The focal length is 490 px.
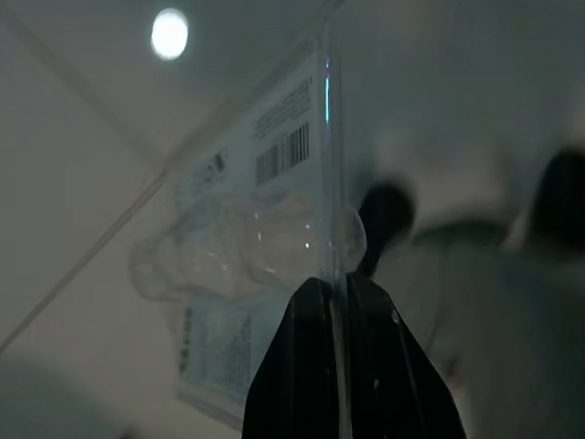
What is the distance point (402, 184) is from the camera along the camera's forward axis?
643 mm

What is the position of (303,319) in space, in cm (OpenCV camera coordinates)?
(0.2, 1.8, 8.7)

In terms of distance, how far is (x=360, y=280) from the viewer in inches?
3.87

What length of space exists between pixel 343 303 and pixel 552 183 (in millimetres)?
627

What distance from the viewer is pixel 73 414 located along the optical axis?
821 millimetres

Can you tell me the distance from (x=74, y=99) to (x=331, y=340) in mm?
688

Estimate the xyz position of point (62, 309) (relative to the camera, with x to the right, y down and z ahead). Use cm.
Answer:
(-36.3, 14.1, 77.0)

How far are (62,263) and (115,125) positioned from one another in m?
0.238

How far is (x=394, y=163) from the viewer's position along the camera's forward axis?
2.091 ft

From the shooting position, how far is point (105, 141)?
2.225 ft

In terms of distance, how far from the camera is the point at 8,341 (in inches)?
31.52

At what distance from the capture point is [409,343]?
0.083 meters

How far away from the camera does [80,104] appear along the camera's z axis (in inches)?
26.47

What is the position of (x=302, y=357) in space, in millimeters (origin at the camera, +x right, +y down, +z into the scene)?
(2, 22, 79)

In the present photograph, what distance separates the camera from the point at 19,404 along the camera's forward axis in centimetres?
82.7
